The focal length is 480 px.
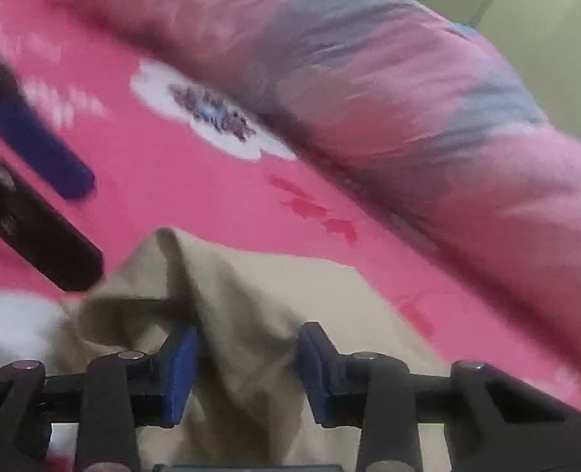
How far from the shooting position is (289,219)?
501 mm

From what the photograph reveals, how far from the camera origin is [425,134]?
63.0cm

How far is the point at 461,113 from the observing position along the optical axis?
2.037 ft

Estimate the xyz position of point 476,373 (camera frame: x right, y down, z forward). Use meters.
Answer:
(0.036, 0.027, 0.086)

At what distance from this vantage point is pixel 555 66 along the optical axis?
188.7 centimetres

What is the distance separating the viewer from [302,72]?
0.66m

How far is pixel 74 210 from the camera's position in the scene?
0.29 meters

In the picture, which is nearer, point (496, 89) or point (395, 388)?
point (395, 388)

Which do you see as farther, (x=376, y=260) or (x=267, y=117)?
(x=267, y=117)

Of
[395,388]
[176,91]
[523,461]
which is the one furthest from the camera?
[176,91]

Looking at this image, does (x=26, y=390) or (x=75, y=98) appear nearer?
(x=26, y=390)

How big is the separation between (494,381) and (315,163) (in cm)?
66.1

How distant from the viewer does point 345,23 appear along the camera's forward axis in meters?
0.62

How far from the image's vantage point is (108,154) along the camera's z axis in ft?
1.24

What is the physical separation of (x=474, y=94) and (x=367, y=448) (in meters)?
0.66

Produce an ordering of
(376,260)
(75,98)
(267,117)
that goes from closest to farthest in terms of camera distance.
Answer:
(75,98), (376,260), (267,117)

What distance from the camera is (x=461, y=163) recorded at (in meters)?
0.62

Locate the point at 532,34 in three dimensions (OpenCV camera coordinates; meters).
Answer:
(1.138, -0.909, 1.900)

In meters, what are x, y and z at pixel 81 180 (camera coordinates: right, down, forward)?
(-0.093, -0.024, 0.202)

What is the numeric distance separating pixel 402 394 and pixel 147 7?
0.72 metres

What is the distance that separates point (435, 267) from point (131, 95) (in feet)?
1.50

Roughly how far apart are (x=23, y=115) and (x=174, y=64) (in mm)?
596
